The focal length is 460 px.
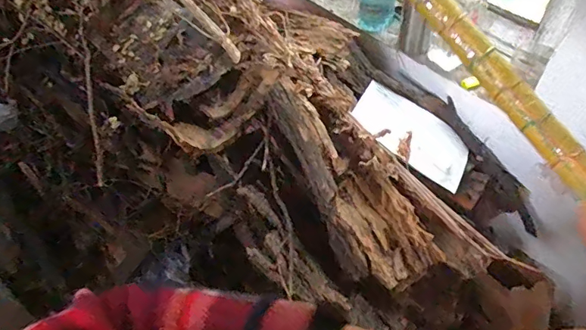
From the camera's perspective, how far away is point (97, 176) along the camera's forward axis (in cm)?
105.9

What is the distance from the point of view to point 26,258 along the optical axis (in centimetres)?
119.0

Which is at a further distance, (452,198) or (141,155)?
(141,155)

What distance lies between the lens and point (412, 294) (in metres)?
1.003

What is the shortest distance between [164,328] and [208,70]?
0.654m

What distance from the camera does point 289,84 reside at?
0.803m

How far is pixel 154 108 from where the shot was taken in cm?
86.7

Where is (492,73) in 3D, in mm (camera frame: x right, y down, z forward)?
(158, -73, 361)

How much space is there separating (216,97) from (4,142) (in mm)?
668

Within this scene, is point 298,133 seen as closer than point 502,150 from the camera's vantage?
Yes

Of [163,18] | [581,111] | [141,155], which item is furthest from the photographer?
[141,155]

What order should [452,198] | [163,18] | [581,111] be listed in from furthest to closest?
[163,18] > [452,198] > [581,111]

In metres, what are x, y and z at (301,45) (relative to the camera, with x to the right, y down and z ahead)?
(0.018, -0.241, 0.924)

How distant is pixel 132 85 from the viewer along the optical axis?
0.902 m

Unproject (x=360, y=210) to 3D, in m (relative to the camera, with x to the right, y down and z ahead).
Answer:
(0.121, 0.083, 0.825)

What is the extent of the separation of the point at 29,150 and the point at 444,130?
0.972 metres

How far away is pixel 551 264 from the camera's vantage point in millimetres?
880

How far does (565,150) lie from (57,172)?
1.094 meters

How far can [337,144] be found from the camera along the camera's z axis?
82.5 cm

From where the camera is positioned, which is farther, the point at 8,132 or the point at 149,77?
the point at 8,132

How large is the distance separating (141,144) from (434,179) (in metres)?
0.691

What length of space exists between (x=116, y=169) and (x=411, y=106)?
27.93 inches

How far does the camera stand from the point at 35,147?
1116 mm
